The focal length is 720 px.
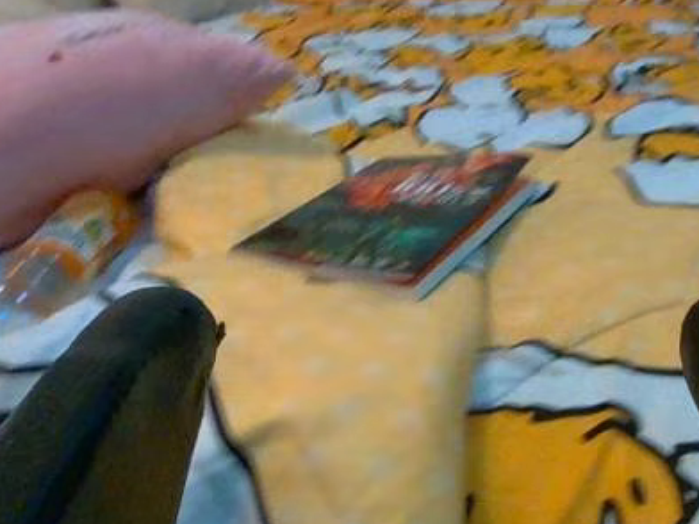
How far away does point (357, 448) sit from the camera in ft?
1.007

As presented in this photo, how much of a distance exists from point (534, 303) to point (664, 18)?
33.59 inches

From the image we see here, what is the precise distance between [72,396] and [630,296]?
16.17 inches

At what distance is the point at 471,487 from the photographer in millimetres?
341

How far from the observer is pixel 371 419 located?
1.034ft

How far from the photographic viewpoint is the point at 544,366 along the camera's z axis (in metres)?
0.387

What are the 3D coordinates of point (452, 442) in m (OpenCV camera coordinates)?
(0.046, 0.081, 0.318)

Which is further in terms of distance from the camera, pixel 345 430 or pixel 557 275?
pixel 557 275

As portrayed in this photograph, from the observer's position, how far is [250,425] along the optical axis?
1.055 ft

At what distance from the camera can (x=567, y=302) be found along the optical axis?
43.2 centimetres

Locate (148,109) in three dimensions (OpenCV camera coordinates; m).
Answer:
(-0.147, -0.112, 0.541)

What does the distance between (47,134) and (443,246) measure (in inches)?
11.05

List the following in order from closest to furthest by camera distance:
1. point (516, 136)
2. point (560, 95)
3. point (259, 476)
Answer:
point (259, 476), point (516, 136), point (560, 95)

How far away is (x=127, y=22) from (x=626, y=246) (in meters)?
0.409

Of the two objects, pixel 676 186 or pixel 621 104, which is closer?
pixel 676 186

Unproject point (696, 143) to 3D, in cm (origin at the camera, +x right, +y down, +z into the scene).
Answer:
(31.4, -10.7, 62.9)

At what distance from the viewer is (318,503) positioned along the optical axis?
0.299 m

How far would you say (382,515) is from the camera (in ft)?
0.958

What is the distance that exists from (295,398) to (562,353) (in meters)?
0.158

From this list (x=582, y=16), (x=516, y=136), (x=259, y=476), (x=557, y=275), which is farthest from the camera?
(x=582, y=16)

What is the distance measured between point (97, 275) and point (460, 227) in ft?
0.836

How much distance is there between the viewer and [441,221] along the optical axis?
474 mm

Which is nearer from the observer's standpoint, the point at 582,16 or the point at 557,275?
the point at 557,275
